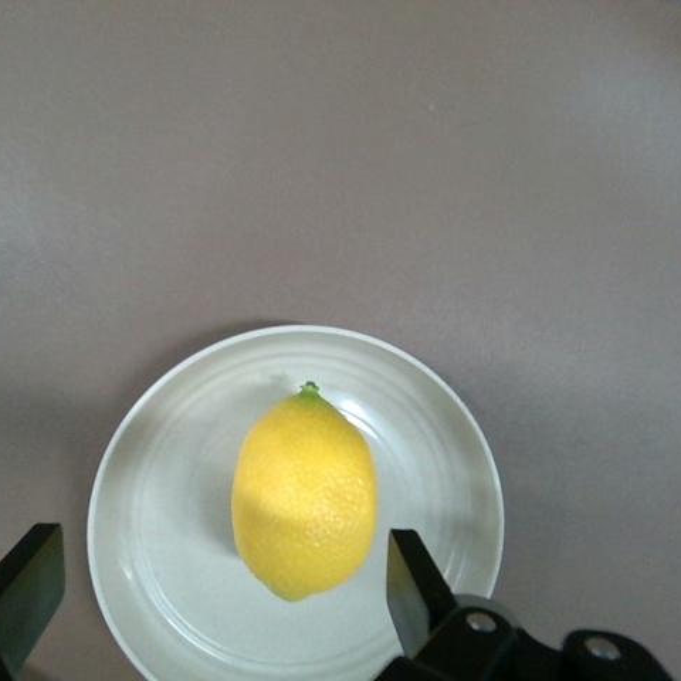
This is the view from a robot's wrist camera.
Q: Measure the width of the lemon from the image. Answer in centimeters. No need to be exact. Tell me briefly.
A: A gripper closing on the lemon needs an opening of about 7 centimeters.
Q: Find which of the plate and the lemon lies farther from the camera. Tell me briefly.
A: Depth comparison of the plate and the lemon: the farther is the plate.
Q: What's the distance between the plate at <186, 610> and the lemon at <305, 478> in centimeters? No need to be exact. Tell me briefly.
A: The plate at <186, 610> and the lemon at <305, 478> are 11 centimeters apart.
